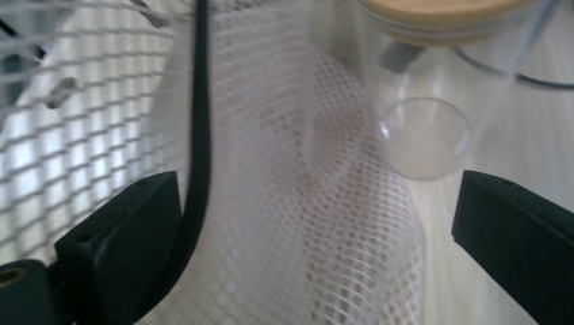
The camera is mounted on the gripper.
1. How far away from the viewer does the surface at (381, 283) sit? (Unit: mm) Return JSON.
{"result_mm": 168}
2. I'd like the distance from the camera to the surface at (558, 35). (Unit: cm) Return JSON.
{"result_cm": 20.0}
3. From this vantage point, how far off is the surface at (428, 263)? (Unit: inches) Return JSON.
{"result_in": 6.7}
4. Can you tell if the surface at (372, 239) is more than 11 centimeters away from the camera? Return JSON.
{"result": true}
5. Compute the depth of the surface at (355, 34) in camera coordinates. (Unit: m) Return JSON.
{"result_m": 0.256}
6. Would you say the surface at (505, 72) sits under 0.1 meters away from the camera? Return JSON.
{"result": false}
